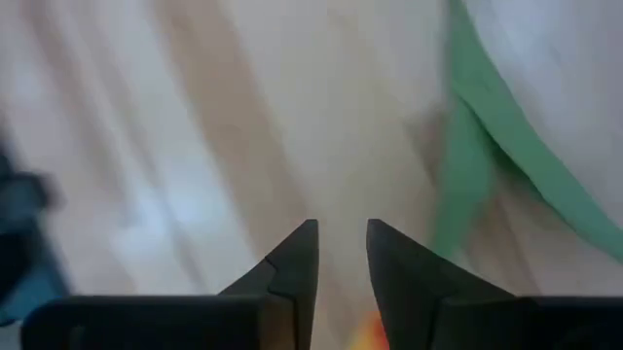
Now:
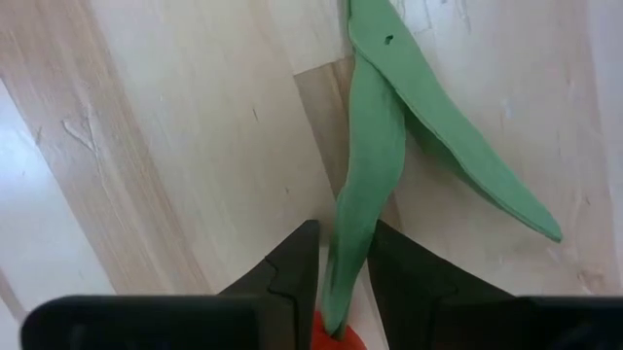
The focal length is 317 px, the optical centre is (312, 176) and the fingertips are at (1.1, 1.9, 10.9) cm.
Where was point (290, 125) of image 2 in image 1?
[399, 161]
